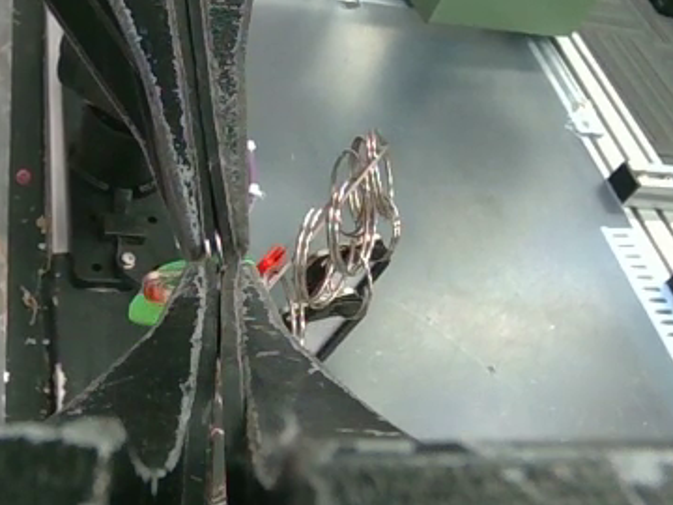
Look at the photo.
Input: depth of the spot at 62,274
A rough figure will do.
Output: It's roughly 49 cm from the lens.
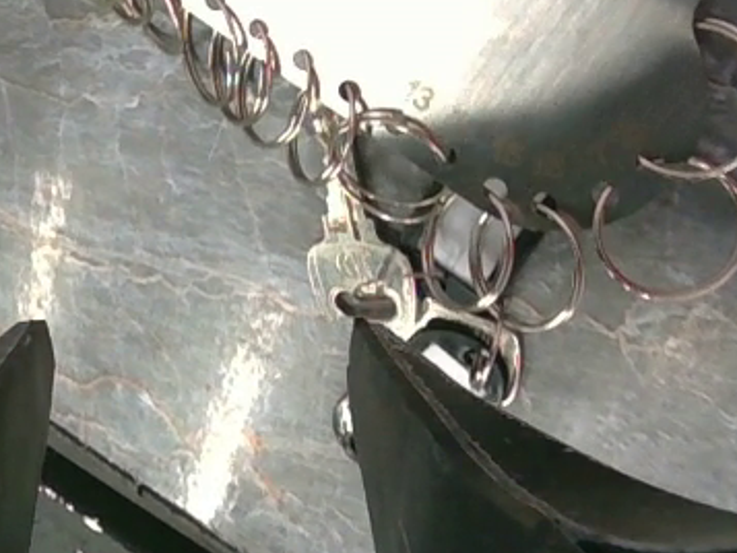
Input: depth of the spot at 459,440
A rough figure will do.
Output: It's roughly 10 cm from the lens.
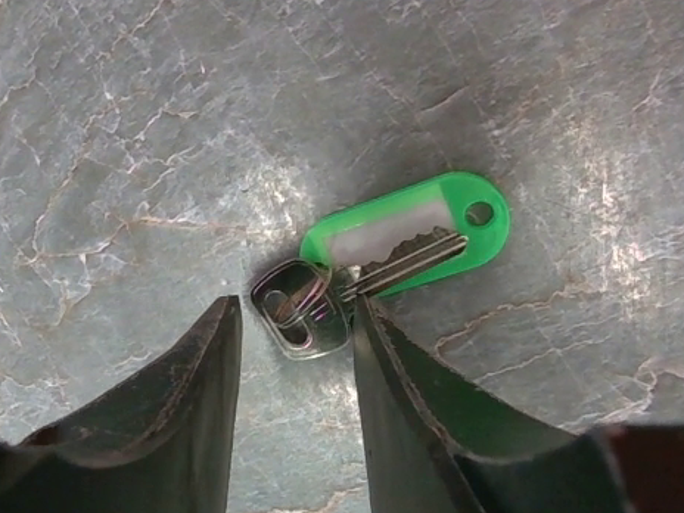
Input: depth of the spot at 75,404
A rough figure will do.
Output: It's roughly 18 cm from the lens.
